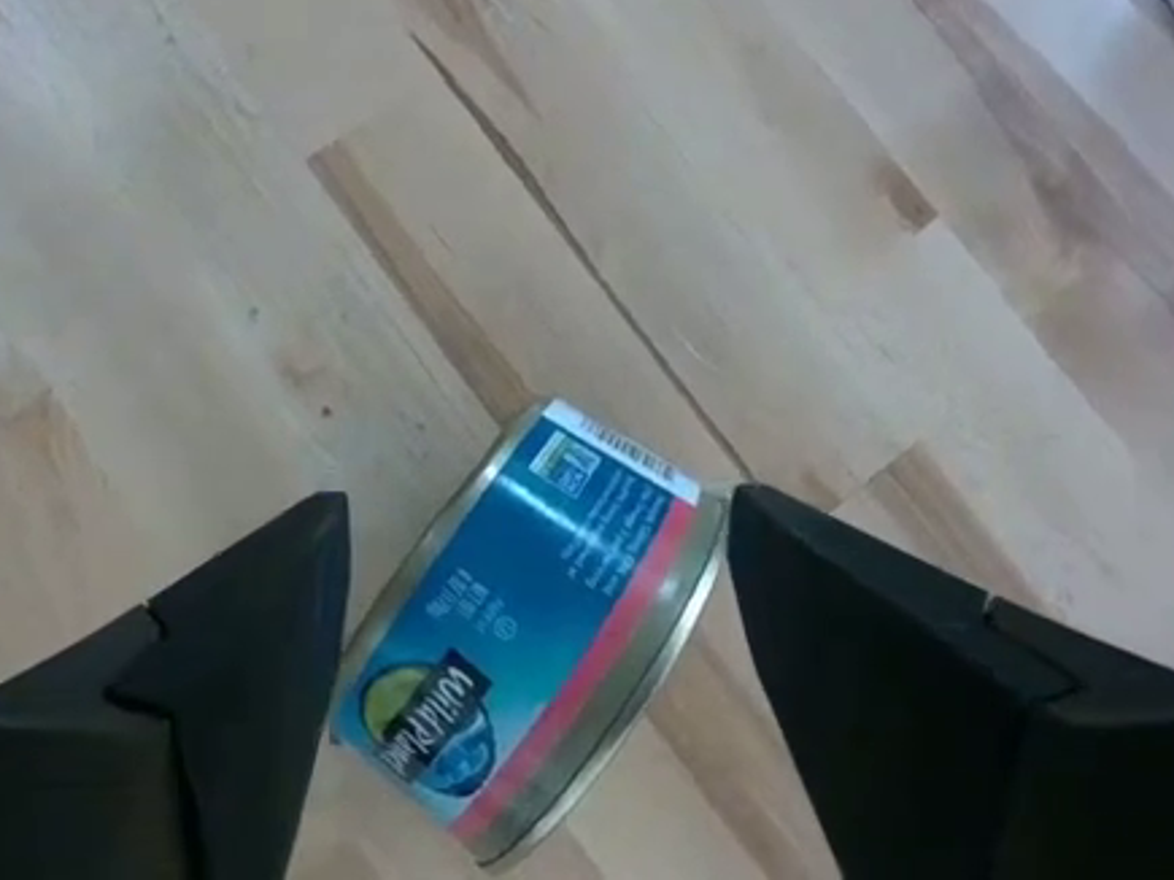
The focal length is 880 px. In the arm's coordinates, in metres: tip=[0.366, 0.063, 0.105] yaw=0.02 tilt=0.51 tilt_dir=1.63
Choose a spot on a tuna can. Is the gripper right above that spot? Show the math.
Tuna can: pixel (530, 622)
Going straight down, the gripper lands at: (545, 534)
Offset right in the picture ≈ -0.002 m
Offset up in the picture ≈ -0.014 m
Picture right, in the arm's axes = (cos(yaw), sin(yaw)) = (cos(0.02), sin(0.02)) = (1.000, 0.020)
Picture up, in the arm's axes = (-sin(yaw), cos(yaw)) = (-0.020, 1.000)
Move = offset right × picture right + offset up × picture up = -0.002 × (1.000, 0.020) + (-0.014) × (-0.020, 1.000) = (-0.002, -0.014) m
New position = tip + move = (0.366, 0.063) + (-0.002, -0.014) = (0.364, 0.049) m
Length of the move = √((-0.002)² + (-0.014)²) = 0.014 m
Lined up (within 0.02 m)? 0.014 < 0.02, so yes
